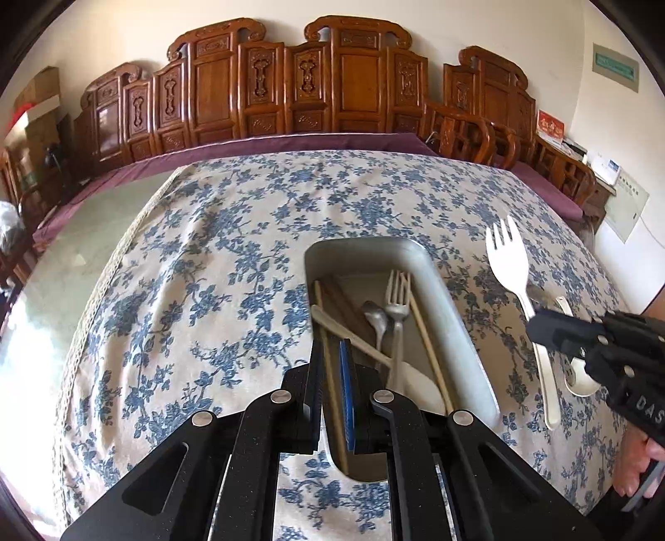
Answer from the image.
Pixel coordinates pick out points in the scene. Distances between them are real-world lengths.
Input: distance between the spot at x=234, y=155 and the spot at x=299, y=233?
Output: 0.762 meters.
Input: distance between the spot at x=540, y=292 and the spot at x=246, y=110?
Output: 1.290 meters.
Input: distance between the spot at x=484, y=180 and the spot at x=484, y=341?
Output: 0.491 meters.
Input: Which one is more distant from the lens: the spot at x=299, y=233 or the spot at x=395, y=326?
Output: The spot at x=299, y=233.
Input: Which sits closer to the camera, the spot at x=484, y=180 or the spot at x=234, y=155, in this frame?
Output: The spot at x=484, y=180.
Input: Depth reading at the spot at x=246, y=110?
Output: 0.964 meters.
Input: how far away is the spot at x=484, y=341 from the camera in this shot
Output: 0.235 meters.
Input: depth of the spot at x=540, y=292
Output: 0.284 meters.
